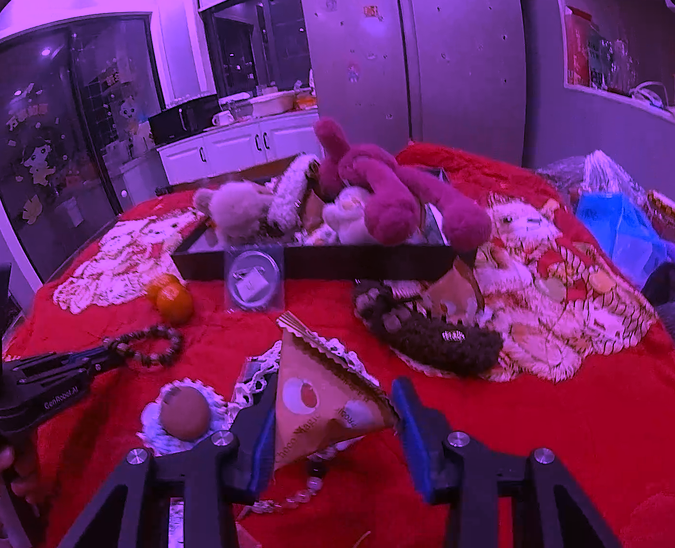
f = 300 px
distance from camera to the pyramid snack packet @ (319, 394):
9.1 cm
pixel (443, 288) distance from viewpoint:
20.5 cm
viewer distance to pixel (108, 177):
148.5 cm
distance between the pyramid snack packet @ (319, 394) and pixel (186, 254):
26.2 cm
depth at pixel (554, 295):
22.3 cm
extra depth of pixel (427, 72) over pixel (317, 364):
86.1 cm
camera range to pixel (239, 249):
27.5 cm
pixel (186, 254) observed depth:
29.2 cm
